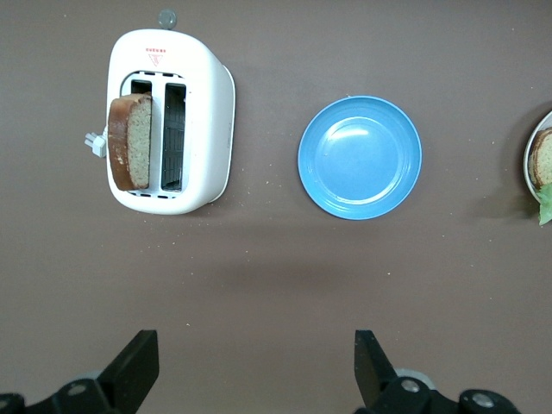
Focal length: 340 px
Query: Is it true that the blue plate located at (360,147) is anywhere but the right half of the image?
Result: no
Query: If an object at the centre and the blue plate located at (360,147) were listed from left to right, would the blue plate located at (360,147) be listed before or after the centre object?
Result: after
